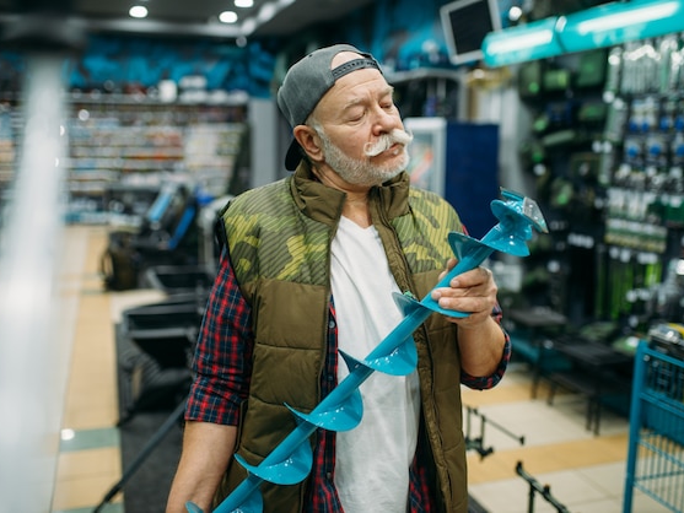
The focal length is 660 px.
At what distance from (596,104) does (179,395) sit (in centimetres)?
382

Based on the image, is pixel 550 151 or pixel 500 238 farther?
pixel 550 151

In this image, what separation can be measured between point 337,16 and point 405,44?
6.44 feet

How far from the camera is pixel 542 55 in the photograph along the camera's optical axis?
4.09m

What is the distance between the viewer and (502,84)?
5928 mm

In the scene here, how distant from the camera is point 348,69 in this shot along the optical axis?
1.24 metres

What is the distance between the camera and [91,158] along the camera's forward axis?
15.5 metres

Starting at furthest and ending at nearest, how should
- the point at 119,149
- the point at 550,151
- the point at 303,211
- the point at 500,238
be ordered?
the point at 119,149, the point at 550,151, the point at 303,211, the point at 500,238

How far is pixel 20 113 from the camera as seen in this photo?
13.3 meters

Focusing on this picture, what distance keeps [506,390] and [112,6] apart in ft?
12.3

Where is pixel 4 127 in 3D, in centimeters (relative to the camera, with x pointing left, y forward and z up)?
(647, 1261, 248)

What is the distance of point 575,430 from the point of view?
4084 mm

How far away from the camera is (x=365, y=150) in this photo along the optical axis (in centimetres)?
124

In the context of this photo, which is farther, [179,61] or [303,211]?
[179,61]

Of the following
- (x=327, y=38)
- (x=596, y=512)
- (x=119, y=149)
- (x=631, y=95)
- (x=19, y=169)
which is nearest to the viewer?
(x=596, y=512)

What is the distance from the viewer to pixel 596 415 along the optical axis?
4002mm

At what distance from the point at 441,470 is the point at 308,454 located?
316mm

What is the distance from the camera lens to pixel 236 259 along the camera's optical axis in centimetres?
129

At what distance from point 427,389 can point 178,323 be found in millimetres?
3413

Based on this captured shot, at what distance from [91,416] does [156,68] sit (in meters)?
12.5

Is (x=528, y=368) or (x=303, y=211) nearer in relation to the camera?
(x=303, y=211)

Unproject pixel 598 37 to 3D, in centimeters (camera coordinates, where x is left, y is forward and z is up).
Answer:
(-138, 350, 117)

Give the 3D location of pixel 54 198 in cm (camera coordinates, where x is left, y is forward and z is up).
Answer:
(732, 1675, 149)
